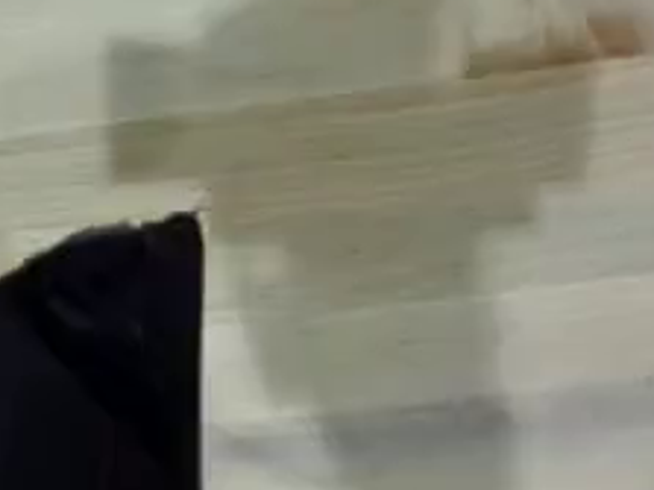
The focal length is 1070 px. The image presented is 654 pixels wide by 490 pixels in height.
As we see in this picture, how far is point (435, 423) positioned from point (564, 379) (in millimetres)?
58

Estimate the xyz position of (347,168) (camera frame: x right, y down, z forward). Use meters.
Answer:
(0.008, -0.032, 0.448)

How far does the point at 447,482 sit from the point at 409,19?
20.2 centimetres

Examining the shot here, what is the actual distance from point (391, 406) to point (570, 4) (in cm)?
18.4

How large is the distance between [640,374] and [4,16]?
1.010ft

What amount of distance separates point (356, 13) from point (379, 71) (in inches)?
1.02

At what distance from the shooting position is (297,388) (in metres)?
0.470

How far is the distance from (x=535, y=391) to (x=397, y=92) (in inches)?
5.61

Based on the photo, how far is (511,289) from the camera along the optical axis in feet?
1.526

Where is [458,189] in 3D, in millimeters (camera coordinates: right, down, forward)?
(54, -24, 453)

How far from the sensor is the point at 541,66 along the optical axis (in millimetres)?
443

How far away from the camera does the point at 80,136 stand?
437 millimetres

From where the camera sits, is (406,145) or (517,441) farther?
(517,441)

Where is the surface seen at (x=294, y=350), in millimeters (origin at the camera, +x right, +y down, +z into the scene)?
(-15, 45, 466)

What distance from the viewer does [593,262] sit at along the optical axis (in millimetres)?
465

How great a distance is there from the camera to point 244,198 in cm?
44.8

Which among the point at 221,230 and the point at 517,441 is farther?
the point at 517,441

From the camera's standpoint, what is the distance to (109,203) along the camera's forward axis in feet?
1.459

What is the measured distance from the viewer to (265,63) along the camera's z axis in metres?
0.435

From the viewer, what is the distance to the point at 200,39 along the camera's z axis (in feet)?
1.414
